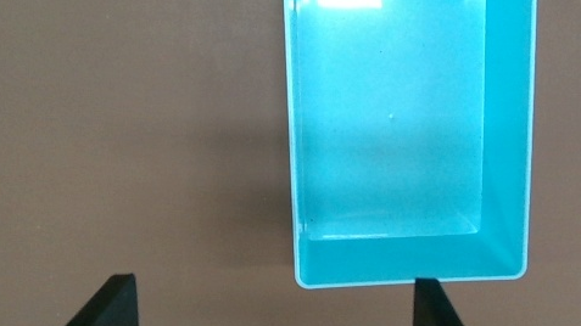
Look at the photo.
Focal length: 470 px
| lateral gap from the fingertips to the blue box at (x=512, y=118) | 0.228m right |
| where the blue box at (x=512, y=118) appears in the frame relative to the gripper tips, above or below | above |
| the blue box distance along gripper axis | 0.339m |
